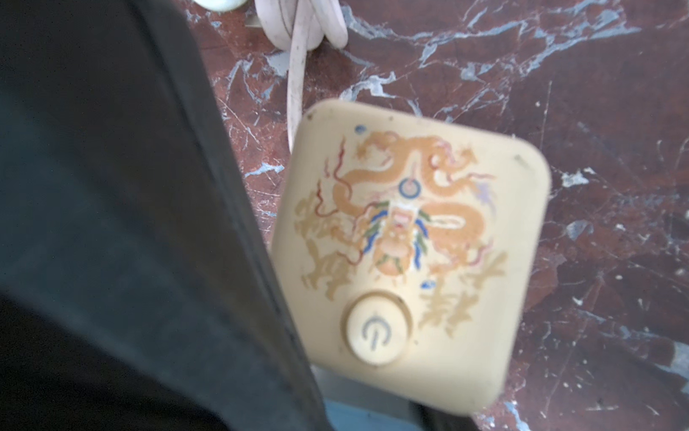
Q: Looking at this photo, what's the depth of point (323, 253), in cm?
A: 6.3 cm.
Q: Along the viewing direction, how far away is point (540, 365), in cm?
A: It's roughly 13.5 cm from the lens.
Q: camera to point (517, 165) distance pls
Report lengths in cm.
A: Estimated at 5.9 cm.
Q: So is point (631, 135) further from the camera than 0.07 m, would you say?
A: Yes
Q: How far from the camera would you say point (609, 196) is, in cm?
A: It's about 13.4 cm away.
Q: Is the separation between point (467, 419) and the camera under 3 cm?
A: No
